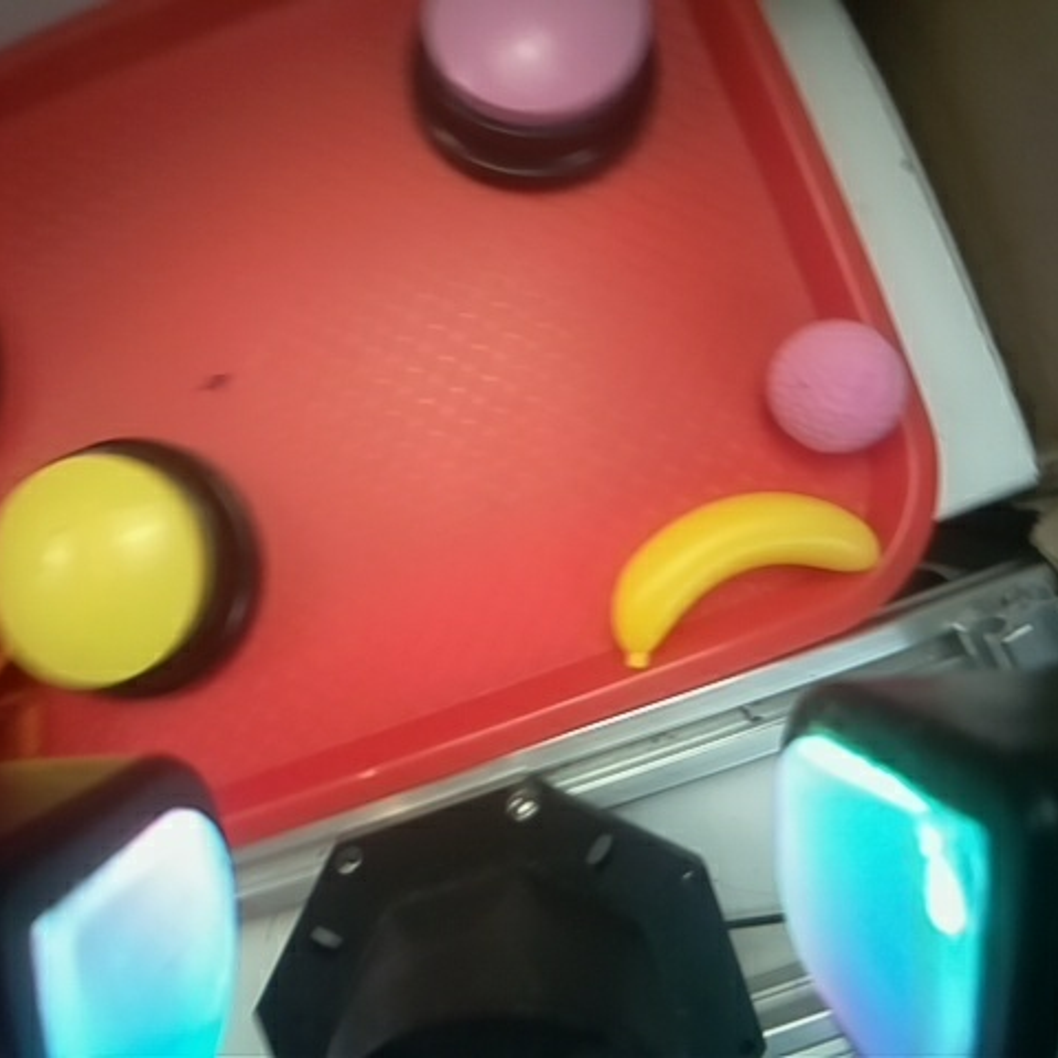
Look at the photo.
If I poke the yellow banana toy on its left side, will it slide toward the centre of the photo?
No.

With x counting up from the image's left edge, would assigning the yellow banana toy's x to the pink button at (536, 73) by mistake give an x that is too large or too small?
Too large.

